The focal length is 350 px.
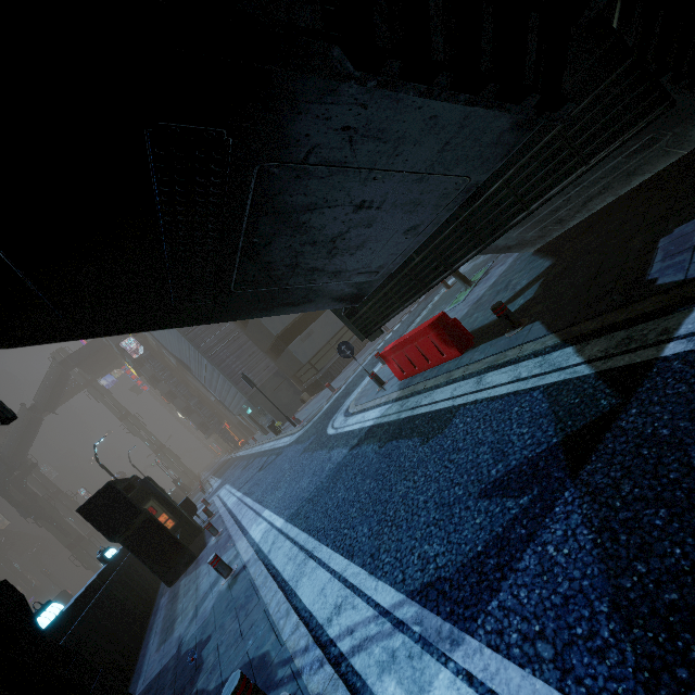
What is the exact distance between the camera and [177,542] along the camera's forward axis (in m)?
11.7

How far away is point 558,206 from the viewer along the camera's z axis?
7062 mm

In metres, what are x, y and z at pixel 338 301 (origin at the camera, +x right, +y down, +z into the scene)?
(-0.16, -0.81, 6.12)

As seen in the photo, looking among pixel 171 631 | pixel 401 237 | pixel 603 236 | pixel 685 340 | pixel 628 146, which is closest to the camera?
pixel 685 340

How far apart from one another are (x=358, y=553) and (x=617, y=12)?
6557mm

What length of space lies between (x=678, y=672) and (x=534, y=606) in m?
0.79

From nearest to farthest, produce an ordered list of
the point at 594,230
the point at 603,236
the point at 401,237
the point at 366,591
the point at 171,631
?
the point at 366,591, the point at 401,237, the point at 603,236, the point at 594,230, the point at 171,631

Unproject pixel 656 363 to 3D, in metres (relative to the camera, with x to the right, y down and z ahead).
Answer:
(2.79, 0.14, 3.14)

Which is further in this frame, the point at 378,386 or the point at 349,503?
the point at 378,386

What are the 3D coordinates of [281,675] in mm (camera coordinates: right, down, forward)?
(-705, 3526, 3730)

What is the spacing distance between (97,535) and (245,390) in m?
58.4

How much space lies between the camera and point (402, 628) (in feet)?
9.87

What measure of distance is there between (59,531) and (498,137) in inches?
2725

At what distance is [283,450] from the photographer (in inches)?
617

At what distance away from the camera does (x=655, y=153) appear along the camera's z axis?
607 centimetres

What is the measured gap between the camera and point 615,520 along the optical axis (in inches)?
92.6

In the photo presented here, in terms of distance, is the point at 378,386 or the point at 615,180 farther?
the point at 378,386

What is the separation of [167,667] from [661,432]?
8.51 m

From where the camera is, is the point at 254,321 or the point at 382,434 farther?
the point at 254,321

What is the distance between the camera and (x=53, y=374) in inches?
1996

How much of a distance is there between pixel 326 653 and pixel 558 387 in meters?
3.74

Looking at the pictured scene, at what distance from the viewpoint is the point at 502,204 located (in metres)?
3.81

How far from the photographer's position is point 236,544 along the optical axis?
9.23 m
